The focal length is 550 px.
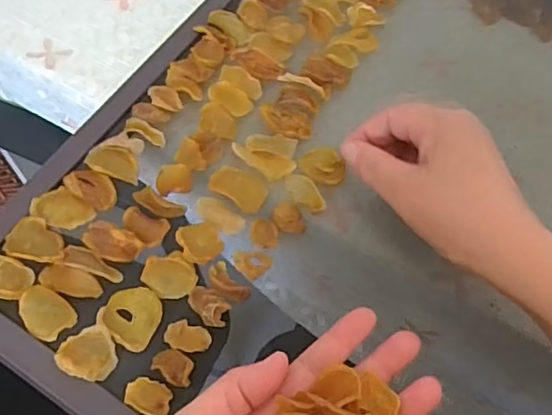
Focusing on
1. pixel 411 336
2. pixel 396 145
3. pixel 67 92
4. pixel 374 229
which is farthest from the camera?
pixel 67 92

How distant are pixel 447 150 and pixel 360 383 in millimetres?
127

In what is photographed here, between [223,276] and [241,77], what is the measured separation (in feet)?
0.485

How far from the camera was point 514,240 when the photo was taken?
26.4 cm

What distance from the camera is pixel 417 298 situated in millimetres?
367

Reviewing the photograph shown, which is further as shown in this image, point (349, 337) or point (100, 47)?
point (100, 47)

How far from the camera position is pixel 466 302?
1.130 ft

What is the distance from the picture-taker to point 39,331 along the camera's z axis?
32.4cm

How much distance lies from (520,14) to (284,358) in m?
0.376

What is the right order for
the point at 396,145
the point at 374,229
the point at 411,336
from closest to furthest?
the point at 411,336 < the point at 396,145 < the point at 374,229

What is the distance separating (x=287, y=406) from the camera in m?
0.259

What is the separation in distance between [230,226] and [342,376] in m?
0.133

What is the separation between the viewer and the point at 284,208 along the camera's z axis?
14.11 inches

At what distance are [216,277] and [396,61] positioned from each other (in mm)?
236

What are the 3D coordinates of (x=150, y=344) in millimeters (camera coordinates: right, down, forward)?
(-72, 79, 323)

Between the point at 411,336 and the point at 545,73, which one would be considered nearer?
the point at 411,336

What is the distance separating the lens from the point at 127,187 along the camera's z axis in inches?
14.35

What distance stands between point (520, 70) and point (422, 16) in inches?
3.75

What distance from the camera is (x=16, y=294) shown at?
1.088 ft

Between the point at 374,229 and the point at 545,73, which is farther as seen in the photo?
the point at 545,73

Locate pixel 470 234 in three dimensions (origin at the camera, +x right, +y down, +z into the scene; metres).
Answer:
(0.099, 0.014, 0.274)

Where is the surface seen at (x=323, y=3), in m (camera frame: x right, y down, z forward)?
(0.038, -0.159, 0.430)

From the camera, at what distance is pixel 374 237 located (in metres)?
0.362
